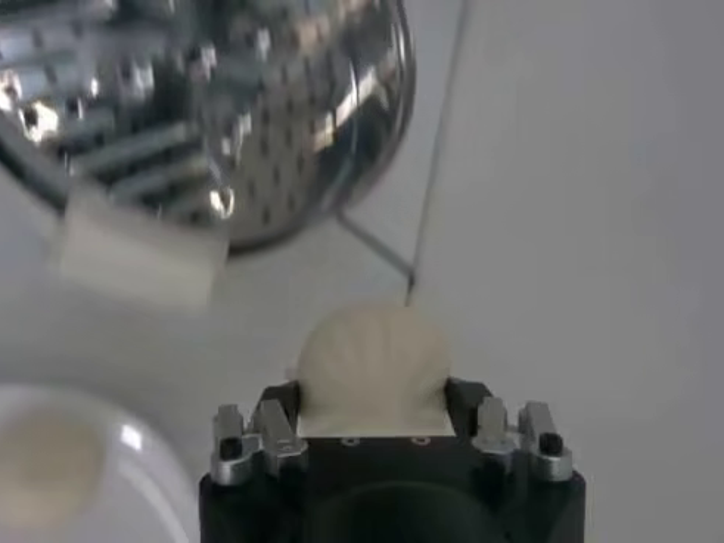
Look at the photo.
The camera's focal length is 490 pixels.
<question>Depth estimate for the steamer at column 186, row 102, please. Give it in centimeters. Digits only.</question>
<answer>34.5</answer>
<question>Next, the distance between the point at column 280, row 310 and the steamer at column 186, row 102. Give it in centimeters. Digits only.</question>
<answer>22.8</answer>
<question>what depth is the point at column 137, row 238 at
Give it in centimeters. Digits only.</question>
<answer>31.1</answer>
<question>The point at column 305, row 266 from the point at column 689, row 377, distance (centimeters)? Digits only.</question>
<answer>48.6</answer>
